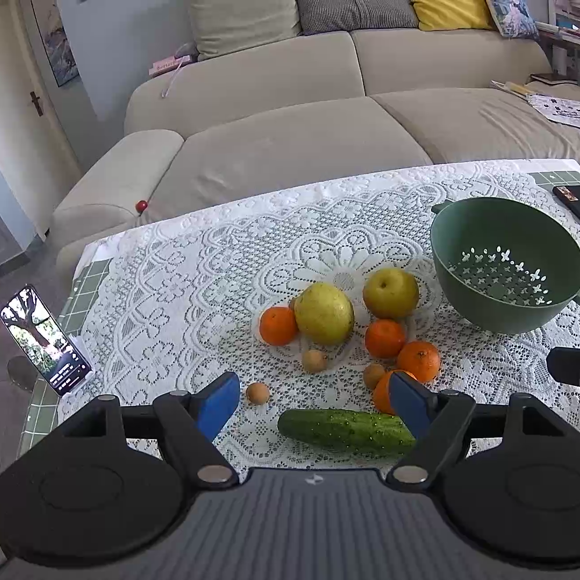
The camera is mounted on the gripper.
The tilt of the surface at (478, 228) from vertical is 14 deg.
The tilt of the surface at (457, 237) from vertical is 13 deg.
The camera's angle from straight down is 46 deg.
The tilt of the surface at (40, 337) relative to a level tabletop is 68 deg.
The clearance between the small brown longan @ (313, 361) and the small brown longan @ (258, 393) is 1.7 in.
